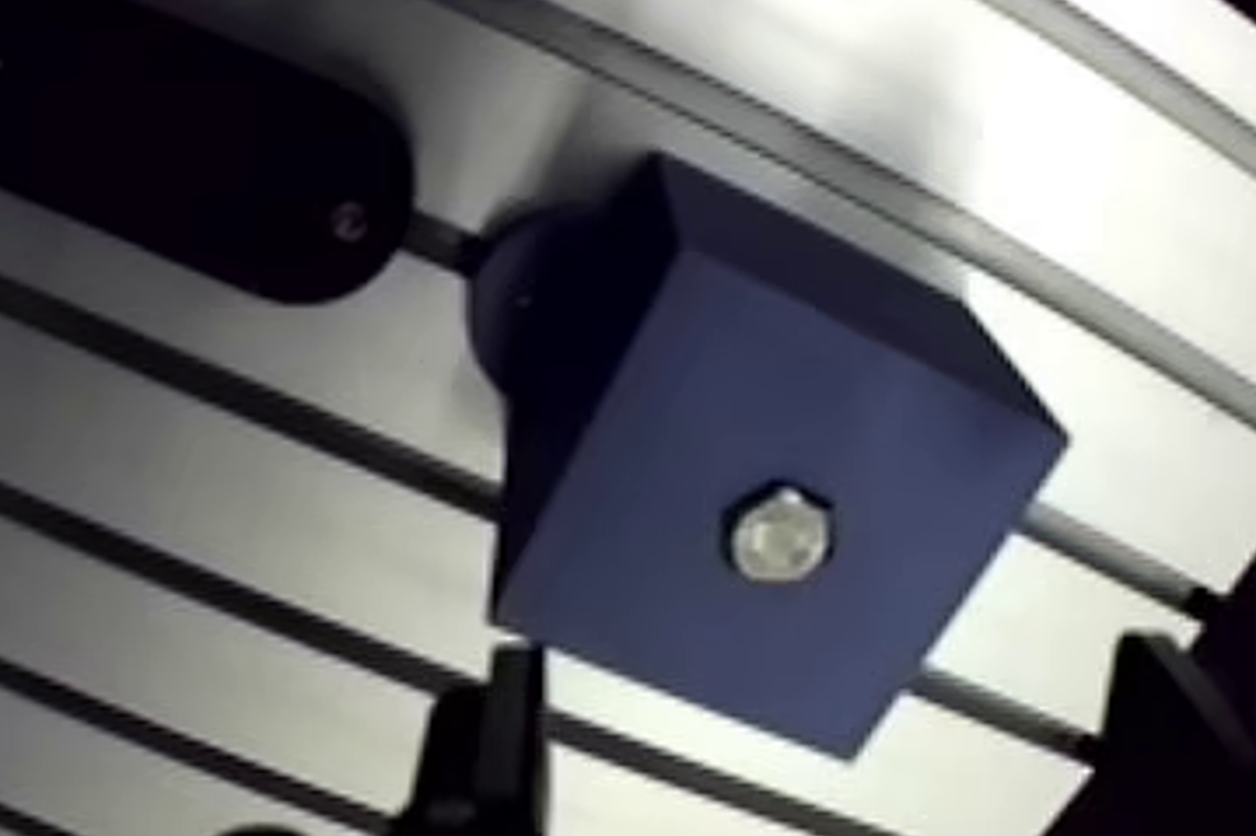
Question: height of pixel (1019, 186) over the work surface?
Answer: 0.0 cm

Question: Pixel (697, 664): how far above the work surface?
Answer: 7.1 cm

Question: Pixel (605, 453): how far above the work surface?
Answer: 7.1 cm

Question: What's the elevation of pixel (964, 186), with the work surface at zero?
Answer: 0.0 cm

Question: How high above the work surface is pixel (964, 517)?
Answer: 7.1 cm

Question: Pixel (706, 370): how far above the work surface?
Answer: 7.1 cm

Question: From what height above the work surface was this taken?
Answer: 26.6 cm

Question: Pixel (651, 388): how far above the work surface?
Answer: 7.1 cm

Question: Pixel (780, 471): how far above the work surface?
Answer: 7.1 cm

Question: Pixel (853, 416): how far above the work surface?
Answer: 7.1 cm

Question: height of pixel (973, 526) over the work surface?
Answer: 7.1 cm

